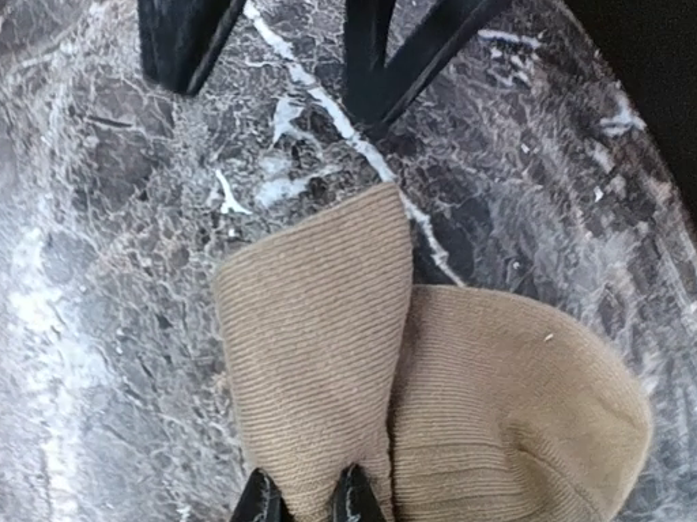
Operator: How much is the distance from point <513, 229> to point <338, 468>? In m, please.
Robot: 0.100
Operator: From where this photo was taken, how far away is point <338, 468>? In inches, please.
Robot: 3.3
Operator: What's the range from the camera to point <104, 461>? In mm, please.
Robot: 96
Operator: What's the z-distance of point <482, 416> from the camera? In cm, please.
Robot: 10.9
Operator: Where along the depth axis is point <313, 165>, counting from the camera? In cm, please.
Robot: 14.2
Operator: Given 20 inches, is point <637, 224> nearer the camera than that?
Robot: yes
